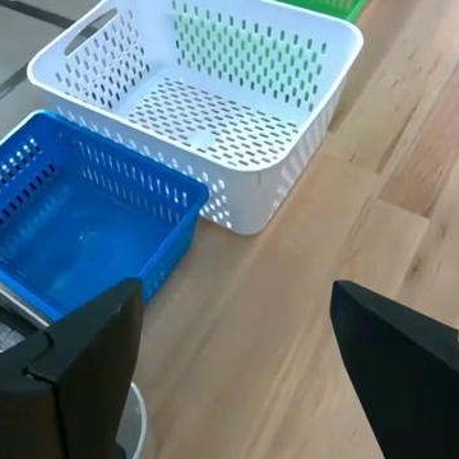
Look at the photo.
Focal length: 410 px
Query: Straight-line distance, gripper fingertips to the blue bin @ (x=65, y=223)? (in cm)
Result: 23.4 cm
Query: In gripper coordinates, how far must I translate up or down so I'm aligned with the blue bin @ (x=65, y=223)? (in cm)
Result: down 4.5 cm
